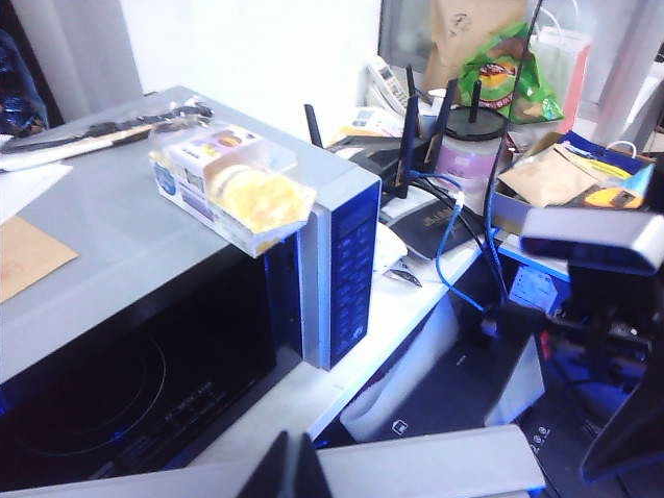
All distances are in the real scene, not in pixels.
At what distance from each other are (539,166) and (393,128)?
33.2 cm

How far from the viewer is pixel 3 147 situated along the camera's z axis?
0.463m

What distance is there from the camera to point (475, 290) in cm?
83.9

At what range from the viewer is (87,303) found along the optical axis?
1.069ft

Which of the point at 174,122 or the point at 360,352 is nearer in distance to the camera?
the point at 174,122

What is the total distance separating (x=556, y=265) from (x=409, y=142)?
30.7 cm

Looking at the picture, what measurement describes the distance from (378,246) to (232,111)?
0.280m

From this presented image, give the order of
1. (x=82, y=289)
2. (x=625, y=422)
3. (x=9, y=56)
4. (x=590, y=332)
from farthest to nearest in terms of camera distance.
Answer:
(x=9, y=56), (x=82, y=289), (x=590, y=332), (x=625, y=422)

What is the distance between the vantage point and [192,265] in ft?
1.176

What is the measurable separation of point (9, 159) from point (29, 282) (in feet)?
0.576

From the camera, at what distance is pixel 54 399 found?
0.511 m

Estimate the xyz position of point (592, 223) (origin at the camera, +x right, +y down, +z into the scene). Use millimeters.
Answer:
(134, -13, 243)

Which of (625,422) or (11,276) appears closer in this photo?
(625,422)

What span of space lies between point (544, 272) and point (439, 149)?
290mm

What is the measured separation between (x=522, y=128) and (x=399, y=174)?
37.4cm

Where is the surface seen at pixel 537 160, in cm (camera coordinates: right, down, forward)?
(37.0, -15.9, 85.1)

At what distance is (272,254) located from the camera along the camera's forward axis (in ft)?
1.448

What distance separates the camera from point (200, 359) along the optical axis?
1.823 ft

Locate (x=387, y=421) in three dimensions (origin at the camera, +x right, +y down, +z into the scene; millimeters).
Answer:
(93, 292, 800)

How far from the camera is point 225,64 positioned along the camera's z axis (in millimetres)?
783

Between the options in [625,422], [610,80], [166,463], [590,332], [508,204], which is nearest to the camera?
[625,422]

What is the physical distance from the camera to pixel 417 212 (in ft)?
2.600
